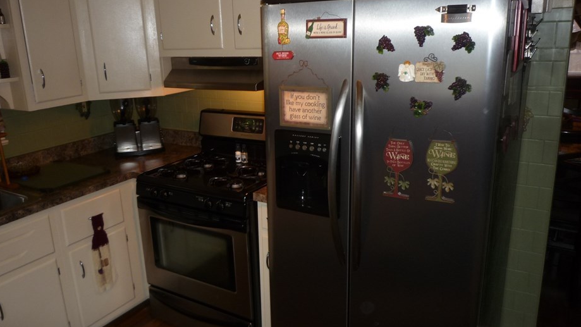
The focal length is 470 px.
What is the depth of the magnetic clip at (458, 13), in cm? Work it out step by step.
Endpoints: (435, 10), (475, 10)
Actual span ≈ 12.0 cm
Span in pixels = 475 - 435 = 40 px
Depth = focal length × actual span / span in pixels = 470 × 12.0 / 40 = 141.0 cm
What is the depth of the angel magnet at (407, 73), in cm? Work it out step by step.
Endpoints: (406, 61), (406, 82)
Actual span ≈ 7.1 cm
Span in pixels = 82 - 61 = 21 px
Depth = focal length × actual span / span in pixels = 470 × 7.1 / 21 = 158.9 cm
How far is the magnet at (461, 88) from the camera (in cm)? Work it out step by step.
Endpoints: (453, 97), (470, 84)
Actual span ≈ 6.9 cm
Span in pixels = √((470 - 453)² + (97 - 84)²) = 21 px
Depth = focal length × actual span / span in pixels = 470 × 6.9 / 21 = 154.4 cm
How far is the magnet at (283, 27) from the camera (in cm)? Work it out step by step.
Endpoints: (281, 8), (284, 45)
Actual span ≈ 13.5 cm
Span in pixels = √((284 - 281)² + (45 - 8)²) = 37 px
Depth = focal length × actual span / span in pixels = 470 × 13.5 / 37 = 171.5 cm
